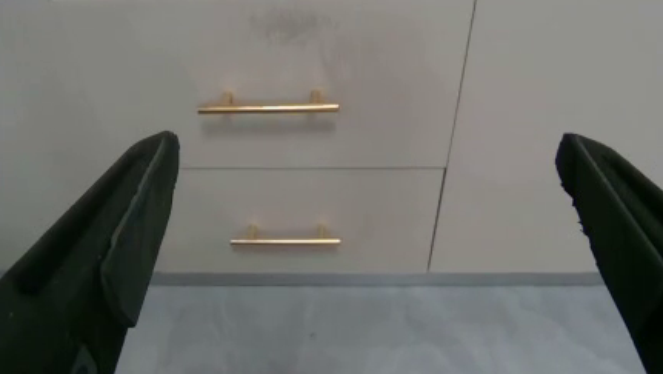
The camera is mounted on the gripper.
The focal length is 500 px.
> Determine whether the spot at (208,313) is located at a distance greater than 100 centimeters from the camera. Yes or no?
No.
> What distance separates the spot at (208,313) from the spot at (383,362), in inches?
11.4 inches.
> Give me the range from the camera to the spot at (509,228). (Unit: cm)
68.8 centimeters.
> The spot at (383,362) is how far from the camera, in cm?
77.9 centimeters.
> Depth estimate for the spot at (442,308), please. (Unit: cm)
83.9 centimeters.
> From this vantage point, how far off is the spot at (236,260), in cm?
75.2 centimeters.
